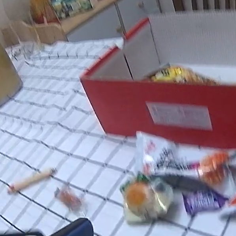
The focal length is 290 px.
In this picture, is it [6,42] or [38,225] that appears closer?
[38,225]

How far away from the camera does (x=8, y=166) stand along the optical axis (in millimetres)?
498

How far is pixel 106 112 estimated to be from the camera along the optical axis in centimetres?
42.3

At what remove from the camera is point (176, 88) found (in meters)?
0.319

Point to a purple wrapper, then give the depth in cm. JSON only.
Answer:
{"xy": [202, 202], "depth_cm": 29.6}

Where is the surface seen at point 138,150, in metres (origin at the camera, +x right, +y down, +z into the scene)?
(0.025, 0.040, 0.360)

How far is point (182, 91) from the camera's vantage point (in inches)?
12.44

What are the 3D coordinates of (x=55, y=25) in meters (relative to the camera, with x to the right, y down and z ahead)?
(-0.211, -0.293, 0.901)

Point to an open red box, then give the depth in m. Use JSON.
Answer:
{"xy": [197, 112], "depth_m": 0.327}

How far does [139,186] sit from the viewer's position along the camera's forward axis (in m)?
0.312

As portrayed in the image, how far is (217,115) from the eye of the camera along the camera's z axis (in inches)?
12.42

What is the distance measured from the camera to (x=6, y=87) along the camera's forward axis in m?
0.710

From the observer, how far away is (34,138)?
0.532 m

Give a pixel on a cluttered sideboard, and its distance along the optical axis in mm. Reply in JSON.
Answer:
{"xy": [113, 2], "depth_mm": 1075}

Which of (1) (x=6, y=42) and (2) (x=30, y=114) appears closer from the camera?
(2) (x=30, y=114)

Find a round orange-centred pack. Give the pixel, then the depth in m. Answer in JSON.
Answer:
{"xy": [142, 199], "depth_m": 0.300}

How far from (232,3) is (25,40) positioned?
817mm

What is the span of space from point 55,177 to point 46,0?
0.741 metres

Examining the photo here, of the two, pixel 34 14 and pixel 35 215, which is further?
pixel 34 14

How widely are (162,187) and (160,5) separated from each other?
1.202 meters

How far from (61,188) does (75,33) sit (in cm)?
66.5
